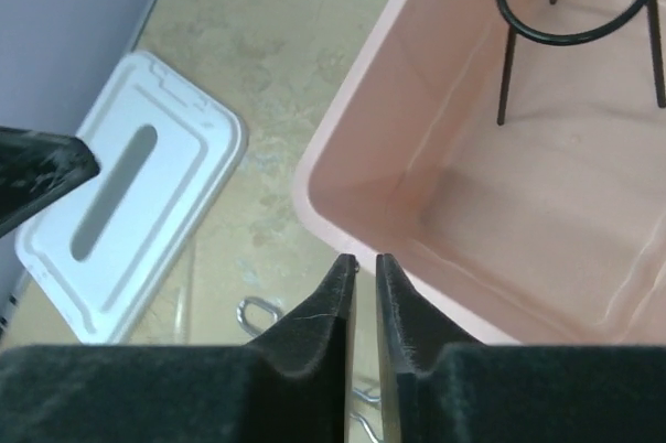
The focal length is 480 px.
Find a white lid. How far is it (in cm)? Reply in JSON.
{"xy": [170, 162], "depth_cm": 49.0}
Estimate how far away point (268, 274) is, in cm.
44.2
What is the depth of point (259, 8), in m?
0.500
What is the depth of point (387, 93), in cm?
28.5
